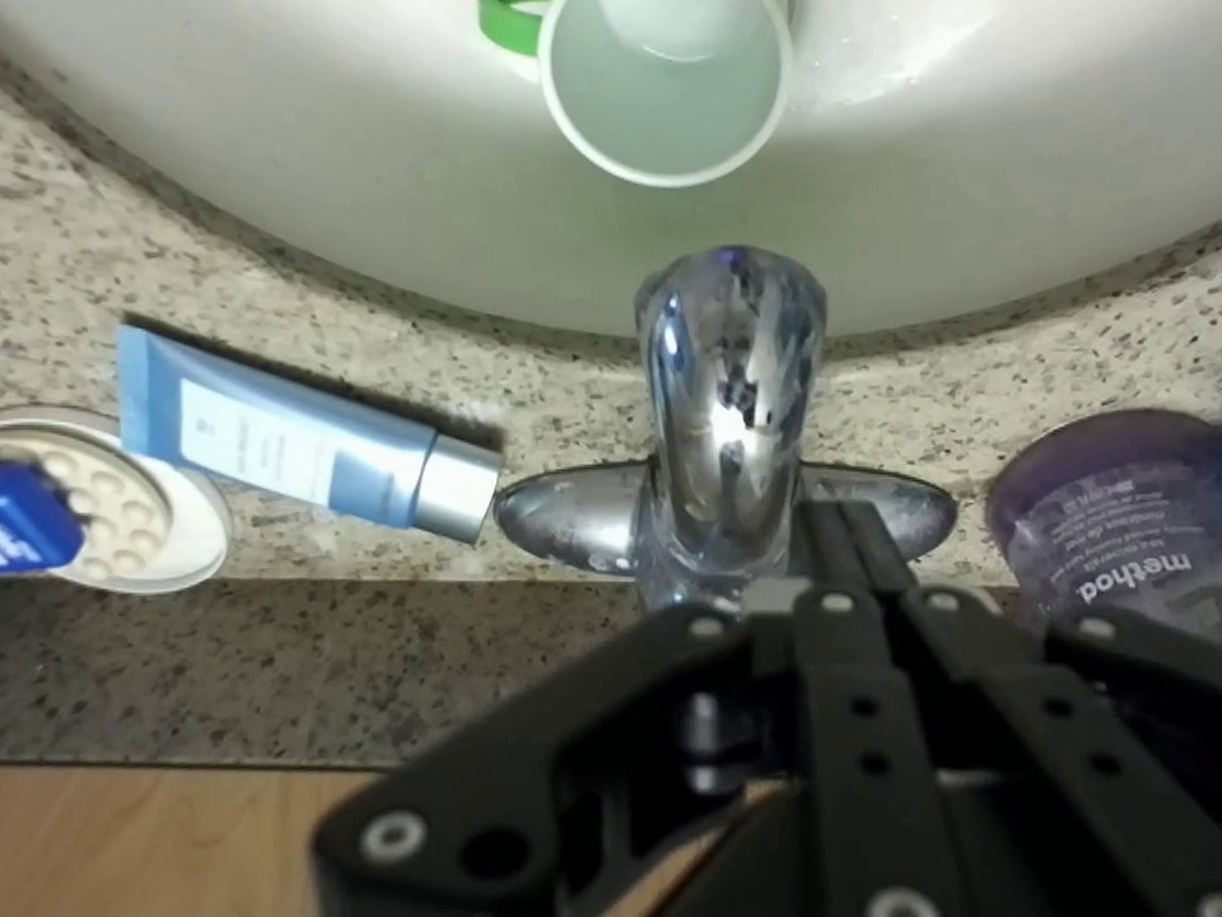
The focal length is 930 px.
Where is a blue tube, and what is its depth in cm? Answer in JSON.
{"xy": [287, 428], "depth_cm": 28.6}
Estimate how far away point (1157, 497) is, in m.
0.276
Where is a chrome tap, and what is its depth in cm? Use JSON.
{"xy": [731, 382], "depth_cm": 20.0}
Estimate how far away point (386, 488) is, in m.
0.297
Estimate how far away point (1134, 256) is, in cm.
27.4
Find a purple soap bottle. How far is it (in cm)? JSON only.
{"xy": [1133, 524], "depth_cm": 27.3}
